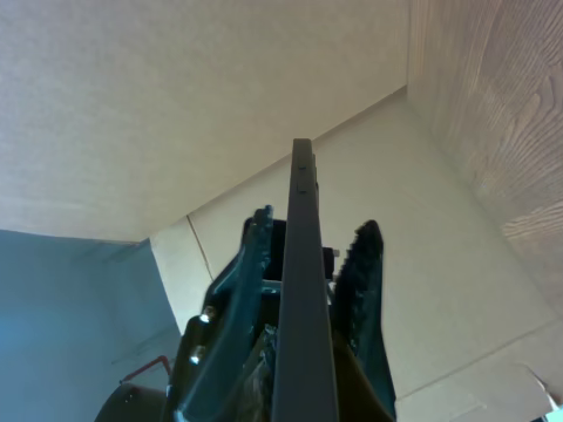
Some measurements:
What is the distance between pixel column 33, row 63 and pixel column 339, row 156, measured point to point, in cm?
64.8 cm.
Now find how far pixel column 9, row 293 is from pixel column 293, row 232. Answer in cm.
260.9 cm.
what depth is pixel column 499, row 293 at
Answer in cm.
80.8 cm.
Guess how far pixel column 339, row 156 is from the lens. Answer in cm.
92.0 cm.
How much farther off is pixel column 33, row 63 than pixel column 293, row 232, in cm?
30.5 cm.
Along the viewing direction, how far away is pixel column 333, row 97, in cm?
73.9 cm.
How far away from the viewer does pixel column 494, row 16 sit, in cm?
39.1 cm.
